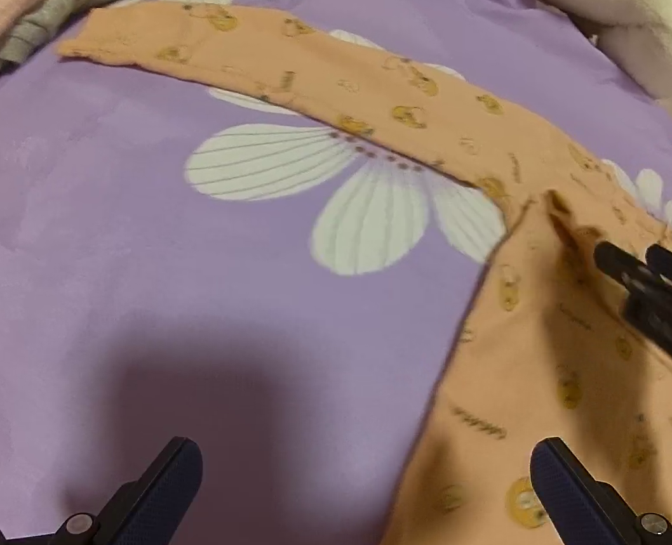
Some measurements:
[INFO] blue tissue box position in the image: Not in view.
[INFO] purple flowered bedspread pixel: column 53, row 274
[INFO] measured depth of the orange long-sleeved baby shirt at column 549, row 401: 18 cm.
